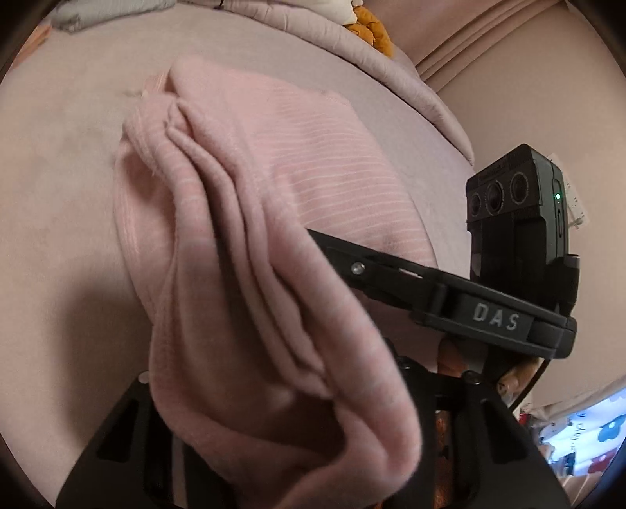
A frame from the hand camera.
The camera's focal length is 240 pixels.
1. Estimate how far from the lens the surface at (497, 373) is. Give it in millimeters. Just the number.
78
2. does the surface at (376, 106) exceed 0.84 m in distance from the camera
nope
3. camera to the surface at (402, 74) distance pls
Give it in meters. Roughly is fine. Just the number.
0.51
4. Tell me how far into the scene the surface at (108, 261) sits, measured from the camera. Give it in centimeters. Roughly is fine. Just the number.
8
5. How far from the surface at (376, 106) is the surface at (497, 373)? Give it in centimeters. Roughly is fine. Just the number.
47
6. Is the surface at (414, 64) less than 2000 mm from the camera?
yep
